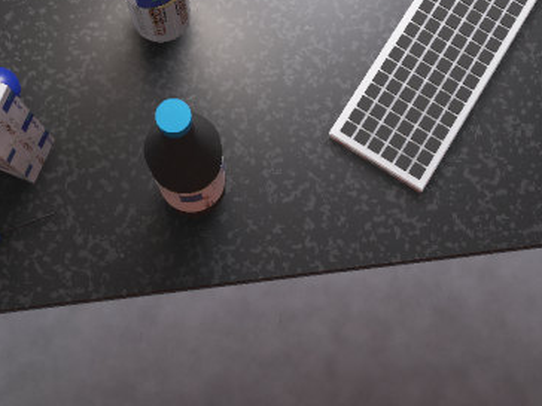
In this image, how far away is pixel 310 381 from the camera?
1846mm

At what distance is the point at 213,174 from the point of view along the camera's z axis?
815 mm

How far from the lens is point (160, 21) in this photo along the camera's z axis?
951 mm

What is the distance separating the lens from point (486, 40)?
3.342 feet

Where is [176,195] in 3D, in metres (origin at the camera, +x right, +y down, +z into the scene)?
(-0.097, -0.008, 0.850)

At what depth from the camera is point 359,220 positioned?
3.240 feet

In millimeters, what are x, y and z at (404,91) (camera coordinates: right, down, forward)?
(162, -136, 1000)

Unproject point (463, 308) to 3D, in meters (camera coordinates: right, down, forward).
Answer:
(0.432, 0.235, 1.885)

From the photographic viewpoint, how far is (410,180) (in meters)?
0.98

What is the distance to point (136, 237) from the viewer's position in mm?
976

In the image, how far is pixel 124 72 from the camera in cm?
101.1

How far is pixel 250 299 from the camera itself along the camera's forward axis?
1873 millimetres
